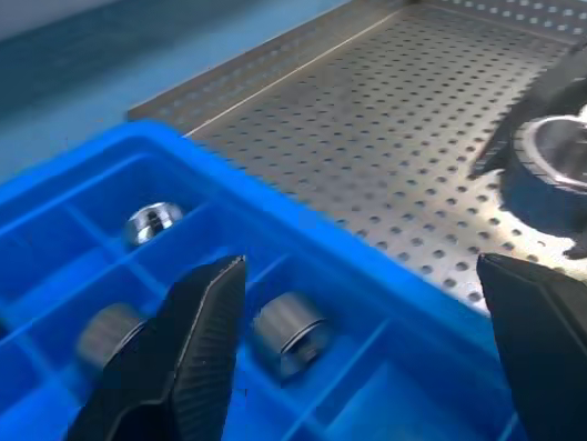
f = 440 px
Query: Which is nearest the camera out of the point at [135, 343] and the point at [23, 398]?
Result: The point at [135, 343].
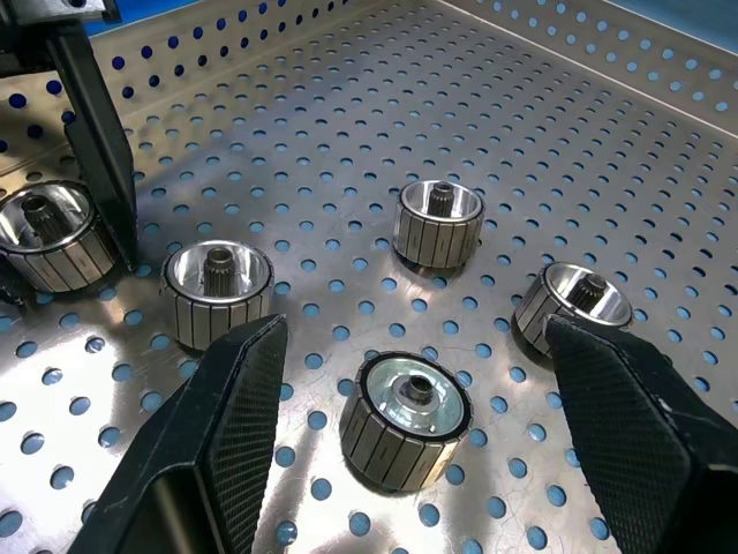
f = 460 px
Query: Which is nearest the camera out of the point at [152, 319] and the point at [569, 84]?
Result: The point at [152, 319].
